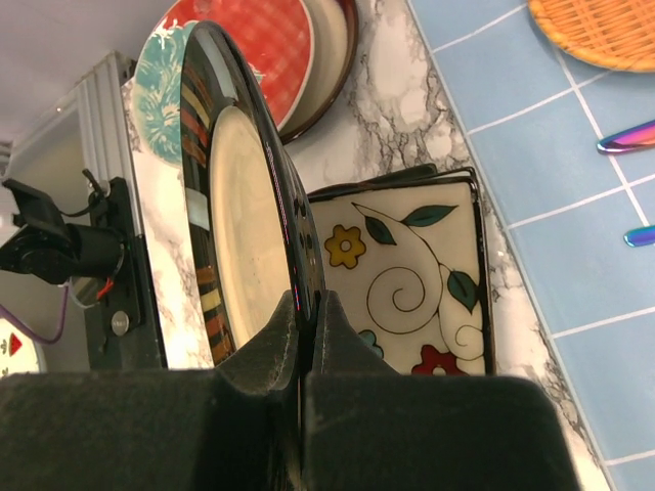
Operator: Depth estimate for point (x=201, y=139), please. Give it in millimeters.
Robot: About 241 millimeters from the camera.
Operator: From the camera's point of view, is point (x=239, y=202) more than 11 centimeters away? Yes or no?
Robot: Yes.
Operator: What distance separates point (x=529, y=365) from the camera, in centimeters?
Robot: That's 28.9 centimeters.
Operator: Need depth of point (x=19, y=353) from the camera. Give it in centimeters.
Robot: Roughly 57.9 centimeters.
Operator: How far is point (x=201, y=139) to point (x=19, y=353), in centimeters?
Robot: About 55.0 centimeters apart.
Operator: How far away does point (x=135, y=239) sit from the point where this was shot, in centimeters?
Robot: Depth: 50.2 centimeters.
